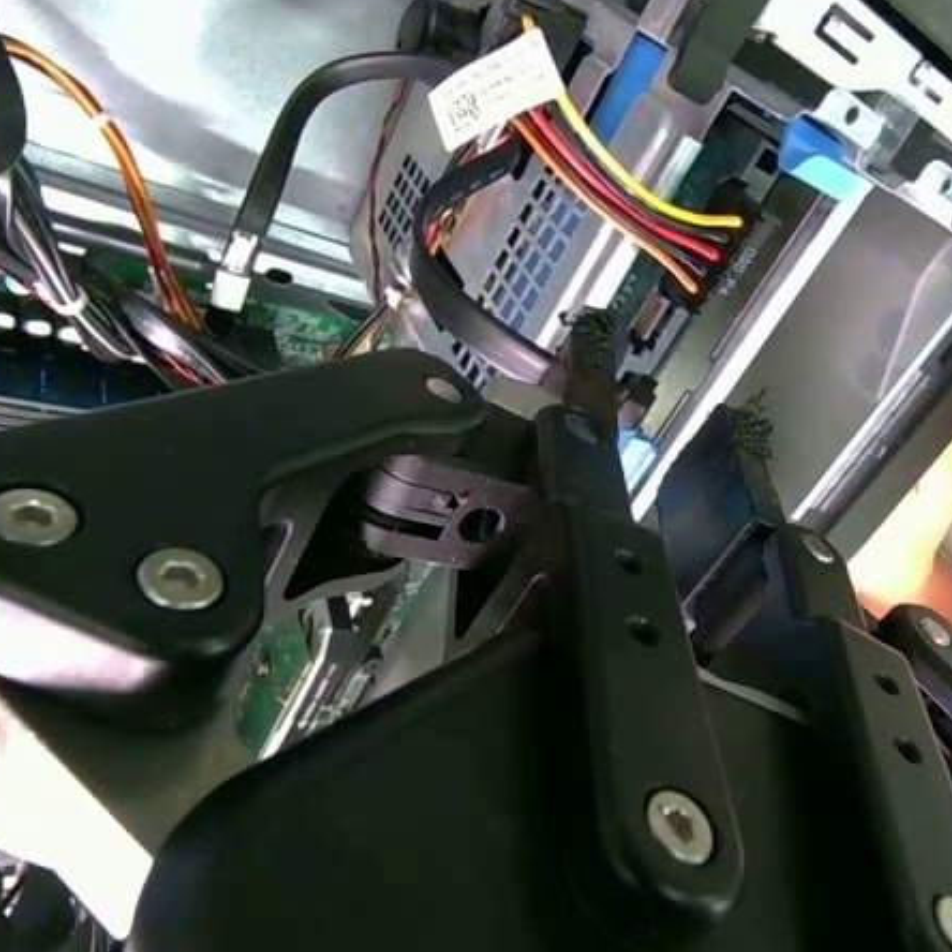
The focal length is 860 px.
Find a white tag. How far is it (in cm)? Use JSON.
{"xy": [511, 80], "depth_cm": 15.4}
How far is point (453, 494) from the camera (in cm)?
10.9
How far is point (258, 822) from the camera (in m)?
0.058
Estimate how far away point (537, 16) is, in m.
0.155
